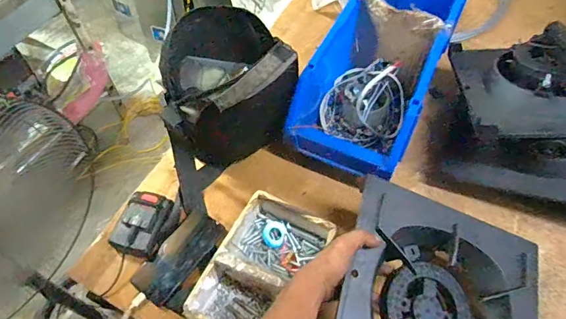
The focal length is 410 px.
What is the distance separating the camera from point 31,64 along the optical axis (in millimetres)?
1835

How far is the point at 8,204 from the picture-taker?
1602 mm

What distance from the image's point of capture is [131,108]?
206.5cm

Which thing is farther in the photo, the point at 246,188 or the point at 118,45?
the point at 118,45

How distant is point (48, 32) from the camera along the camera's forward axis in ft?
7.585

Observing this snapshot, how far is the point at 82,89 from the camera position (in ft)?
5.326

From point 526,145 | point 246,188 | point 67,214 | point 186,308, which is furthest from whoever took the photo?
point 67,214

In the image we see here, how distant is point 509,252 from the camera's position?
0.612 m

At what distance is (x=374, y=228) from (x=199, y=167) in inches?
14.25

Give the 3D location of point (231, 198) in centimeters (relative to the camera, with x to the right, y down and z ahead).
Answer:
(-9.4, 7.1, 75.9)

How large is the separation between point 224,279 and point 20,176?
136.2cm

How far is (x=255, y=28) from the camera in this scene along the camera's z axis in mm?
698

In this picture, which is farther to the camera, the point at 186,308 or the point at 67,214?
the point at 67,214

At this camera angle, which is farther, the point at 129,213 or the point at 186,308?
the point at 129,213

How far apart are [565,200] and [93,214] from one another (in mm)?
1796

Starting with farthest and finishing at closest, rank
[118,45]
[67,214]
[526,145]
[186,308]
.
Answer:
1. [118,45]
2. [67,214]
3. [526,145]
4. [186,308]

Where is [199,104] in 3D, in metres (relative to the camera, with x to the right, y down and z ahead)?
(-0.128, -0.084, 0.628)

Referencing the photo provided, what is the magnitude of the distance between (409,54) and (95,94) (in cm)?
132.7

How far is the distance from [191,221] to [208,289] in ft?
0.445

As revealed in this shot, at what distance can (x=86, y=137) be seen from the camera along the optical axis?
1.842 meters

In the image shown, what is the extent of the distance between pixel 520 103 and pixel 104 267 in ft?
2.395

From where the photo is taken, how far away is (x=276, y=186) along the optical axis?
2.534ft

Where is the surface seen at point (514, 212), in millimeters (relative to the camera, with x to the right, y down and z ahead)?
(408, 93, 722)
